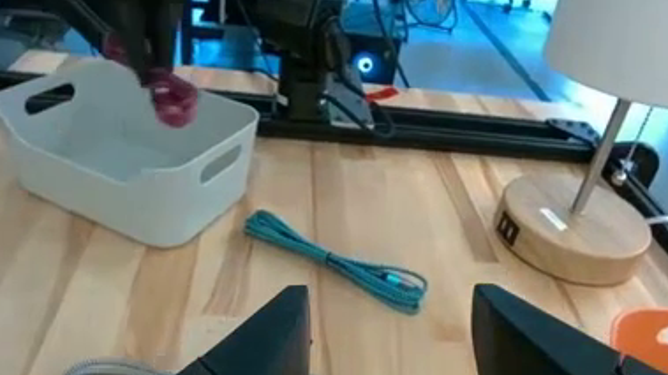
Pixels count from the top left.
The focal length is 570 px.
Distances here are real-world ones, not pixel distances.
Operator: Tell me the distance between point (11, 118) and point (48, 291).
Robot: ~17.8 centimetres
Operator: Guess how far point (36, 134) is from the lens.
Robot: ~53.9 centimetres
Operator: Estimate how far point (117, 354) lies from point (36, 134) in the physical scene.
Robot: ~26.5 centimetres
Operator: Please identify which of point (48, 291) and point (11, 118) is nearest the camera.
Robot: point (48, 291)
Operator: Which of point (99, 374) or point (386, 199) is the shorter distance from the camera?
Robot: point (99, 374)
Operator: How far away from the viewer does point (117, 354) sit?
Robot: ~37.3 centimetres
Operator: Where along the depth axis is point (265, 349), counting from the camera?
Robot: ~7.7 centimetres
